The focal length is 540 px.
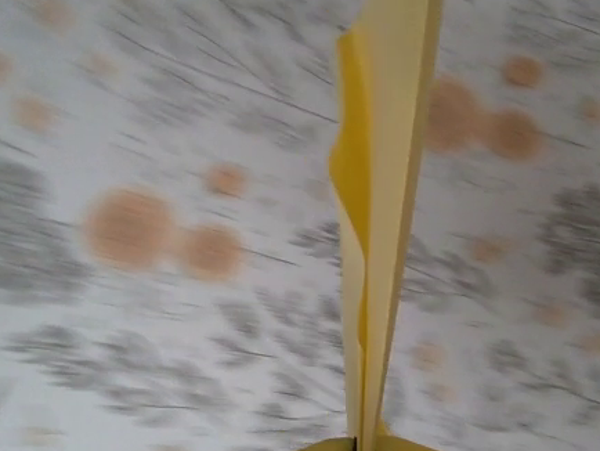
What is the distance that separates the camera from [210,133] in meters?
0.29

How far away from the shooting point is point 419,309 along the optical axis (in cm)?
26.9

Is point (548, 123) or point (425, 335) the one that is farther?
point (548, 123)

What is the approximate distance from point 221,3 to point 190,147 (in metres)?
0.09

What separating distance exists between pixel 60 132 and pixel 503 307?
0.810 feet

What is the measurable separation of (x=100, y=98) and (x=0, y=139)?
5.3 cm

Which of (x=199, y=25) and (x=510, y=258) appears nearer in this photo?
(x=510, y=258)

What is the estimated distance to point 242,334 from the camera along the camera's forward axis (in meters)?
0.27

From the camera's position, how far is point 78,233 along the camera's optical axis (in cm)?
28.1

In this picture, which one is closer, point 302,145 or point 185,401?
point 185,401

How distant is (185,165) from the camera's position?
28.9 centimetres

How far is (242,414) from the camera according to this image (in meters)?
0.26

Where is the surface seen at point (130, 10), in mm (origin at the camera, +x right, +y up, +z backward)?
(-91, 117, -311)

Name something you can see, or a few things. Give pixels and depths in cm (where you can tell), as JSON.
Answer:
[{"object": "flower-printed tabletop", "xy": [76, 341], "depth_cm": 26.9}, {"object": "pale-yellow paper plane", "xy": [396, 90]}]

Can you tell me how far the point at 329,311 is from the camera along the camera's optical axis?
0.27 m

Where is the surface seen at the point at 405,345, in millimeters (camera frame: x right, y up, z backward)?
(53, -60, -265)

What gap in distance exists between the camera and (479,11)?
309mm

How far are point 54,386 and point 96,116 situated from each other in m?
0.14
